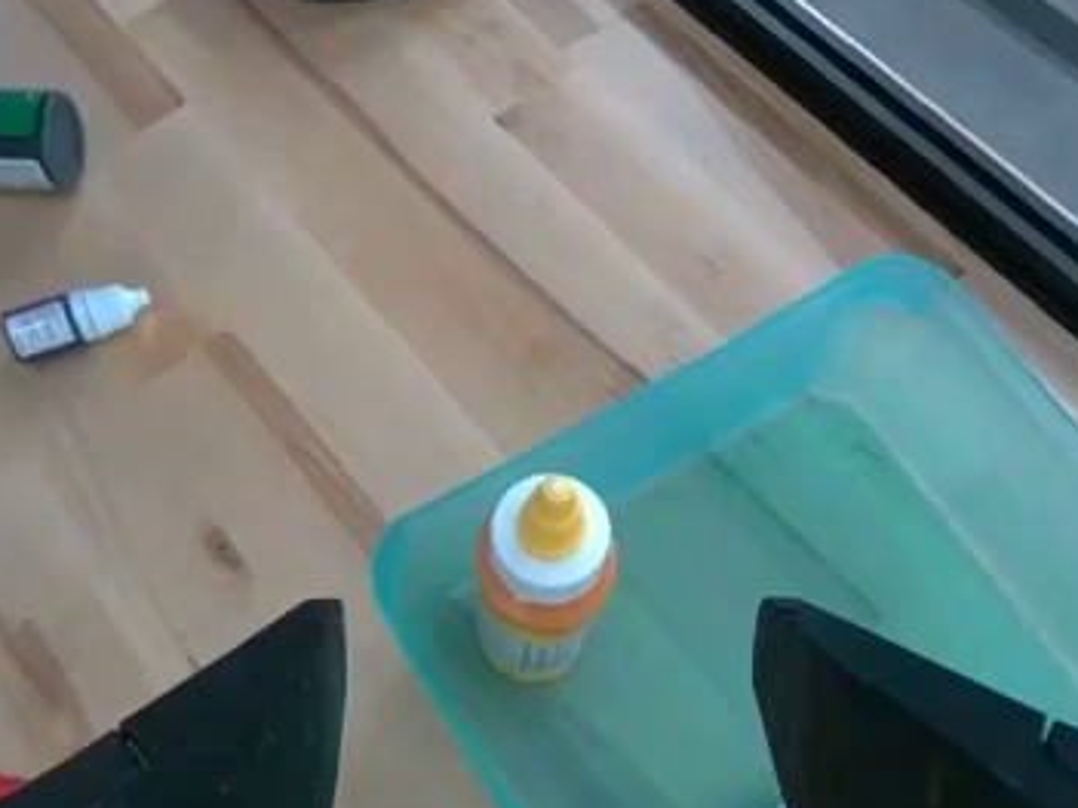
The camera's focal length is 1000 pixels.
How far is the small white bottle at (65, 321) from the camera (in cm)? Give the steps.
Physical size ~ 5.0 cm
Edge pixels: (6, 340), (150, 295)
Apparent size = sqrt((150 - 6)**2 + (340 - 295)**2) = 151 px
Depth = focal length * physical size / apparent size = 1000 * 5.0 / 151 = 33.1 cm
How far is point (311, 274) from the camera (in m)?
0.367
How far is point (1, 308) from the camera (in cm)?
36.3
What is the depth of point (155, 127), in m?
0.394
